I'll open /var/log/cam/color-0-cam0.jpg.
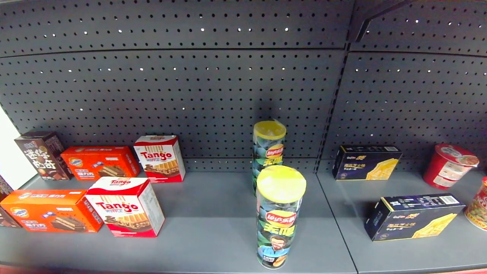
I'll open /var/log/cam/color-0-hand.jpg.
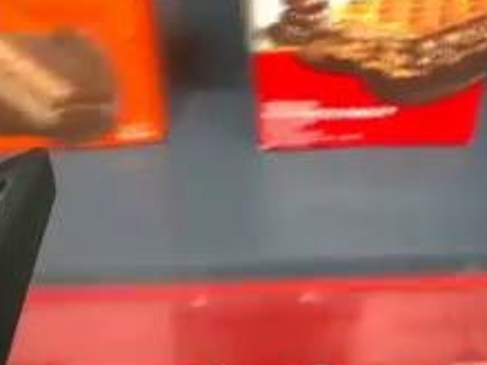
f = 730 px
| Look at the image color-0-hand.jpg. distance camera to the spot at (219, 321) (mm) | 276 |
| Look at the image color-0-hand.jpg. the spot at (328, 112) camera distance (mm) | 315 |
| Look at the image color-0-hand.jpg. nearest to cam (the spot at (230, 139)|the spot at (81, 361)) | spot at (81, 361) |
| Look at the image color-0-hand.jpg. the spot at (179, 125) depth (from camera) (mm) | 348 |
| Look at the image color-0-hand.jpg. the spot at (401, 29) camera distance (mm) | 294 |
